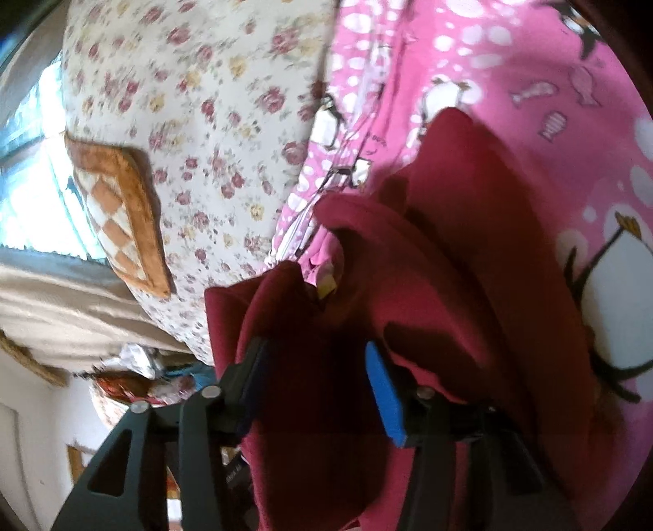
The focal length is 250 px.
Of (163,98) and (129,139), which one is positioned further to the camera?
(129,139)

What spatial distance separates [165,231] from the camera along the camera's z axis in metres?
0.392

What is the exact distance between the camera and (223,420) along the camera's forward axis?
6.8 cm

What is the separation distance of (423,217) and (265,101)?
0.195m

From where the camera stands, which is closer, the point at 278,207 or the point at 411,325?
the point at 411,325

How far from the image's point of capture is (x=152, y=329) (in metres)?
0.902

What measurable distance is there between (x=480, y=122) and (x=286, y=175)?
7.46 inches

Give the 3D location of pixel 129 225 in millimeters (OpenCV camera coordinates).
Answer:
(-345, -99, 363)

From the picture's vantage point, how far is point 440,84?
10.5 cm

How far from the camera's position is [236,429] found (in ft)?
0.215

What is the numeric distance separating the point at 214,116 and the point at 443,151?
10.57 inches

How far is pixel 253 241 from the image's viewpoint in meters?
0.335

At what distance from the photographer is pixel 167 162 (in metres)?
0.294

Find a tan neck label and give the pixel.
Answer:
[327,286]

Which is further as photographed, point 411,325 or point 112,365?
point 112,365

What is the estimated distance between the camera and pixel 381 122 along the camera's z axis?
165 mm

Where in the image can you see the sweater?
(429, 294)

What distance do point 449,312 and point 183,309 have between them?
68.1cm

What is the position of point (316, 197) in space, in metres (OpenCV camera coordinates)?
(0.000, -0.079, 0.235)

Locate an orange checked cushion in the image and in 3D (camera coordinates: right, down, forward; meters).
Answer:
[123, 213], at (-0.348, -0.119, 0.343)
